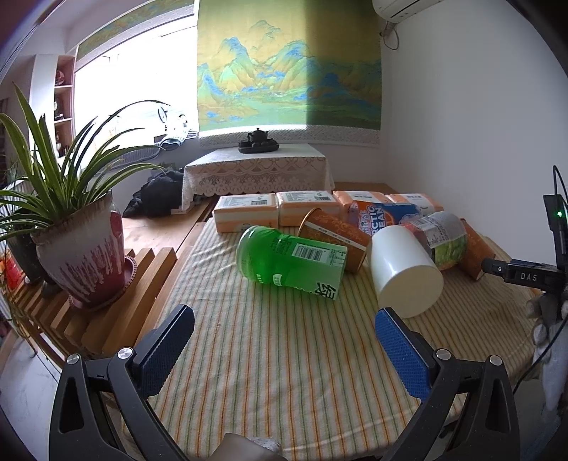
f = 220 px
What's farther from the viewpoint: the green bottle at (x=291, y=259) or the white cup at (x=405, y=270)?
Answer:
green bottle
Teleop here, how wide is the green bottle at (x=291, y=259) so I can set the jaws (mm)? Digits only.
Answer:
55
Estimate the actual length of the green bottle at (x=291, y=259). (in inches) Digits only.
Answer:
4.6
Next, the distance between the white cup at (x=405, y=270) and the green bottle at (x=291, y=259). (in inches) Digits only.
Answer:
4.4
